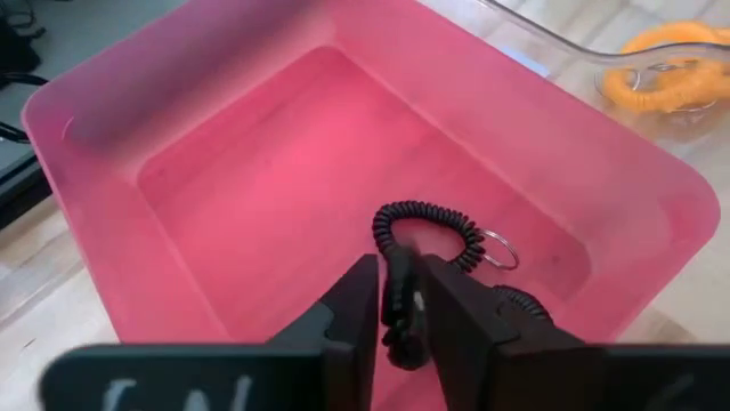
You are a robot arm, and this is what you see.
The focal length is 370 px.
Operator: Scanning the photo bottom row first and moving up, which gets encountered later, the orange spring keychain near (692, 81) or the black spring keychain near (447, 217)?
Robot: the orange spring keychain
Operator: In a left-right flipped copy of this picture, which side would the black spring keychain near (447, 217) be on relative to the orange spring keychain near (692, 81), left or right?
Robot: right
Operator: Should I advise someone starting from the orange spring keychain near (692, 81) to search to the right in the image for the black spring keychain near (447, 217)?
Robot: no
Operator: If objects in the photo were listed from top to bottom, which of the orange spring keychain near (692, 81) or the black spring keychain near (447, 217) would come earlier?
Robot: the orange spring keychain
